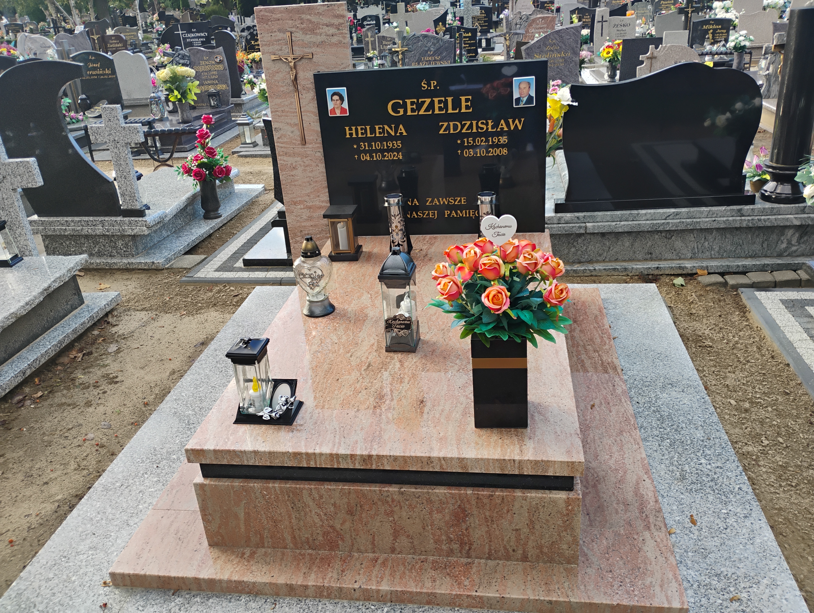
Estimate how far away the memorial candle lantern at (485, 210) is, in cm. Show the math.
Edge pixels: (482, 191), (483, 235)
Actual size ≈ 19.5 cm
Size in the image = √((483 - 482)² + (235 - 191)²) = 44 px
Focal length ≈ 660 px
Distance = focal length × actual size / size in the image = 660 × 19.5 / 44 = 292.5 cm
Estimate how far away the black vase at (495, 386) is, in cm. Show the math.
Edge pixels: (499, 339), (499, 427)
Actual size ≈ 24.1 cm
Size in the image = 427 - 339 = 88 px
Distance = focal length × actual size / size in the image = 660 × 24.1 / 88 = 180.8 cm
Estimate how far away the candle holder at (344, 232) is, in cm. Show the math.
Edge pixels: (339, 205), (346, 261)
Actual size ≈ 24.5 cm
Size in the image = √((346 - 339)² + (261 - 205)²) = 56 px
Distance = focal length × actual size / size in the image = 660 × 24.5 / 56 = 288.8 cm
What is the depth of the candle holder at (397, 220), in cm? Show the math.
Edge pixels: (393, 193), (405, 252)
Actual size ≈ 26.3 cm
Size in the image = √((405 - 393)² + (252 - 193)²) = 60 px
Distance = focal length × actual size / size in the image = 660 × 26.3 / 60 = 289.3 cm
